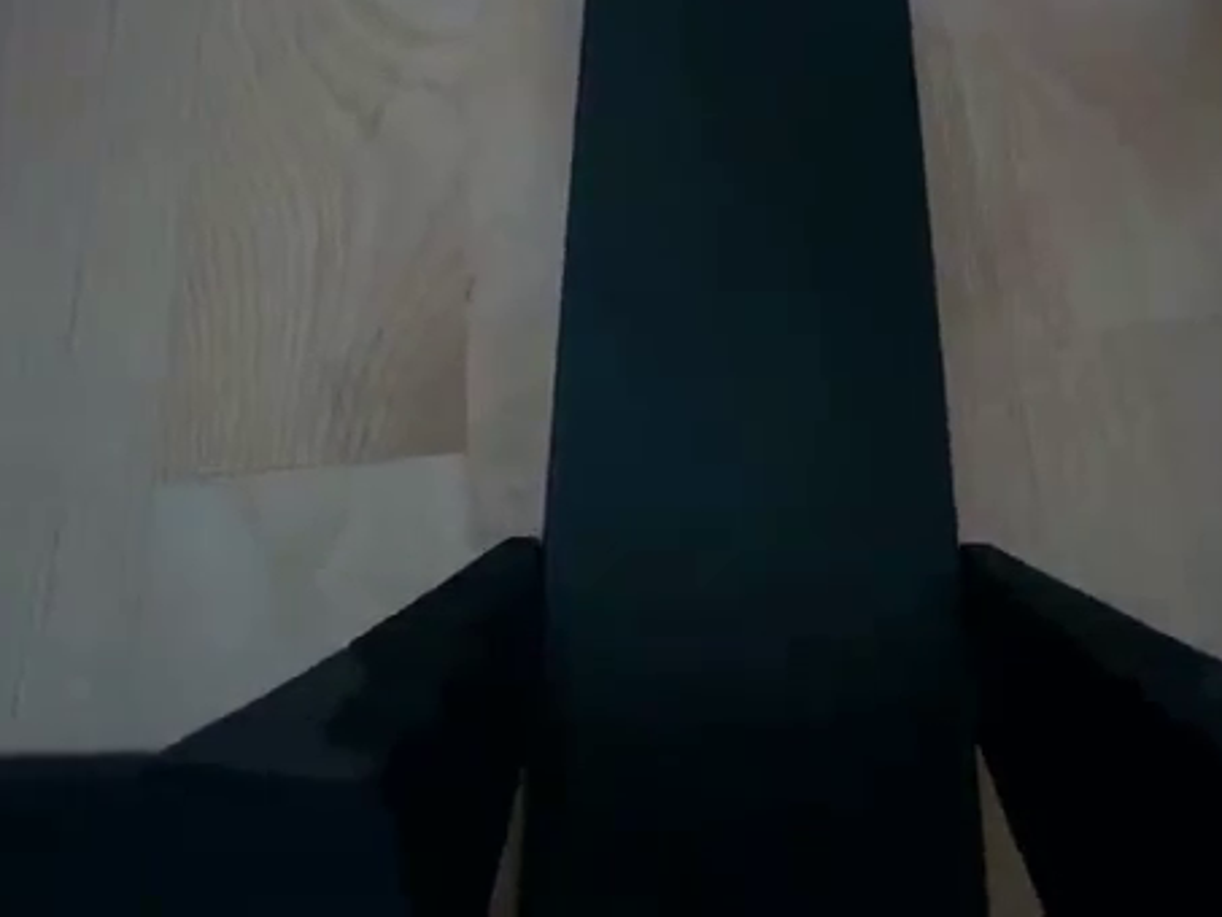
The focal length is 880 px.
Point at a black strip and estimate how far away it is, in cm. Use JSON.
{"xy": [756, 772], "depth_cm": 8.7}
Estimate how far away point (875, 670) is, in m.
0.090
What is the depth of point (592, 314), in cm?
10.2
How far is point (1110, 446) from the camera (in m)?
0.112
